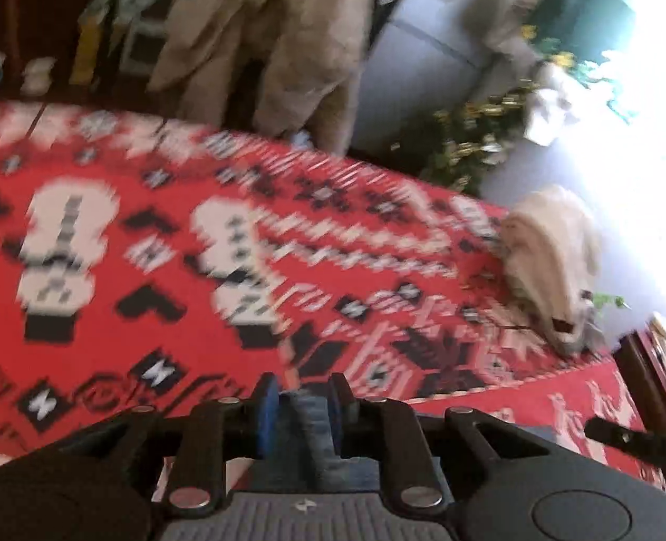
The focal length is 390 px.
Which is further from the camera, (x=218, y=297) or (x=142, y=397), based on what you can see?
(x=218, y=297)

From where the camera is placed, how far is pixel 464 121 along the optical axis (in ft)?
4.487

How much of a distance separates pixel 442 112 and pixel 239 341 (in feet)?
4.919

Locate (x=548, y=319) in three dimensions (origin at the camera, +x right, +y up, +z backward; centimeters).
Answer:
(25.1, -5.4, -40.3)

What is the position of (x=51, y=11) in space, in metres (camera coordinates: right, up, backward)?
(-1.014, 0.988, -0.918)

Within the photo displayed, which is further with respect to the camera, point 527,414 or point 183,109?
point 183,109

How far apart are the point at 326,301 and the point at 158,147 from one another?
203mm

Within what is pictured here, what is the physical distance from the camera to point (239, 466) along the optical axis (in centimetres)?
17.5

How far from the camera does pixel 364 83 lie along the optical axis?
1417 mm

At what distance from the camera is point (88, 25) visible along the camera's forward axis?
101.0 centimetres

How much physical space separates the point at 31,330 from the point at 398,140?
5.470 ft

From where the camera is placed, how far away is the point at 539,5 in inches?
38.35

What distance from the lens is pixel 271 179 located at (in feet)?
1.180

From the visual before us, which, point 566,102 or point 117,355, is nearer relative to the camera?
point 117,355

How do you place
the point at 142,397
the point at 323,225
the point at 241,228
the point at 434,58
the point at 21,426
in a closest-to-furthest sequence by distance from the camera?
the point at 21,426, the point at 142,397, the point at 241,228, the point at 323,225, the point at 434,58

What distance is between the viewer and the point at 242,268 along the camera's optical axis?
268 millimetres

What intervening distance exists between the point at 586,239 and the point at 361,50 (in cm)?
75.4

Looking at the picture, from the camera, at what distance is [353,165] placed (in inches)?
18.20

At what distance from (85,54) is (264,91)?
85.0cm

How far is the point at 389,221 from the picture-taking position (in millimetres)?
408

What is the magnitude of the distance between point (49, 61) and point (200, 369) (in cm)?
157.3

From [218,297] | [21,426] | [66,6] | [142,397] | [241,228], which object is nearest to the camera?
[21,426]

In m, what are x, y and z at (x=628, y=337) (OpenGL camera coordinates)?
(0.627, -0.130, -0.639)
